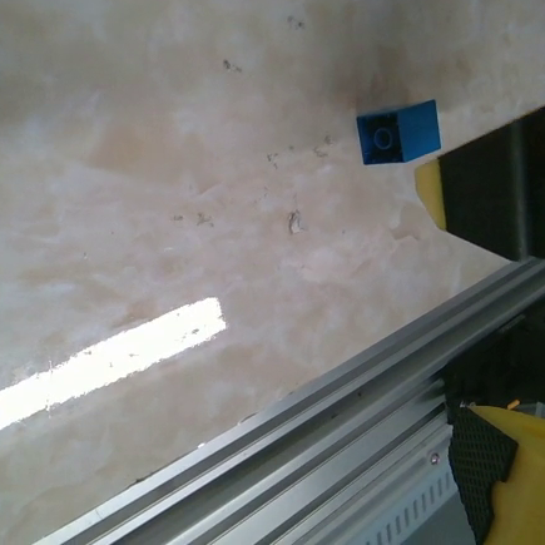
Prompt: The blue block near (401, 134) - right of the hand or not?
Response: yes

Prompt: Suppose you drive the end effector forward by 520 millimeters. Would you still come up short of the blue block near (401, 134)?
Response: no

